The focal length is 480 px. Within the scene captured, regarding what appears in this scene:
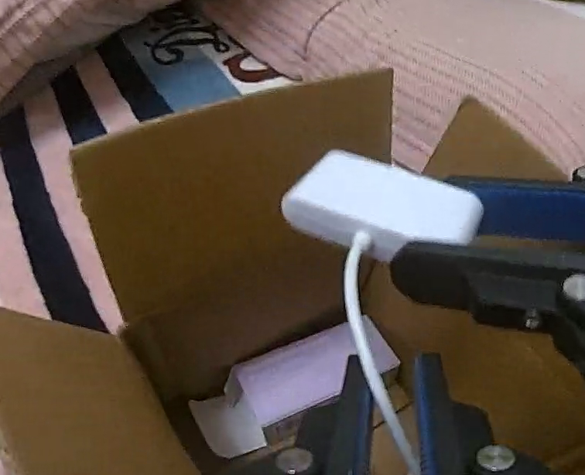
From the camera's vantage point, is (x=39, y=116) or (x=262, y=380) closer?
(x=262, y=380)

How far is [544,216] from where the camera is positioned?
11.9 centimetres

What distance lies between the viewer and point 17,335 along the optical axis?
0.367 feet

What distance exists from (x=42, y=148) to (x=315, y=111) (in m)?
0.303

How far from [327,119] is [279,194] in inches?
1.33

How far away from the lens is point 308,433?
0.092 metres

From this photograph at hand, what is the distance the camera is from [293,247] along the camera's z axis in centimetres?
19.8

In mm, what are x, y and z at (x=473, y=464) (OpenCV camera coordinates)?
(30, 40, 71)

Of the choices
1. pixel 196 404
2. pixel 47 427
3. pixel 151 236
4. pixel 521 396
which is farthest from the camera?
pixel 196 404

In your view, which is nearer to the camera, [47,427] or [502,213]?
[47,427]

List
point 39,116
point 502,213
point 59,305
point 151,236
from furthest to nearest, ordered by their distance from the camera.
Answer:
point 39,116, point 59,305, point 151,236, point 502,213

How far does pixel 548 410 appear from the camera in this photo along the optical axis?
16.7 cm

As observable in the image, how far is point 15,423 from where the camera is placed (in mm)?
89

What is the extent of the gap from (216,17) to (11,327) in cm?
45.6

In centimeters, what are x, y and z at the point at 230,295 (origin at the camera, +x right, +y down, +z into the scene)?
(-2.6, 2.3, 19.4)

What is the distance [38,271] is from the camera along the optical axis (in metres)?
0.297

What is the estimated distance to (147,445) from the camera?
131 mm

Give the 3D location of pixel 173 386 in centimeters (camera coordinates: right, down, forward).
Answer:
(-6.0, 7.1, 21.8)

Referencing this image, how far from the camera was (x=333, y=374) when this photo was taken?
9.46 inches

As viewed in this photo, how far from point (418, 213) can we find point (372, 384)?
0.048 m

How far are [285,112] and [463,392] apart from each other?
154 millimetres

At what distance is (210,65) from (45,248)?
0.247m

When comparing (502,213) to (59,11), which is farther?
(59,11)
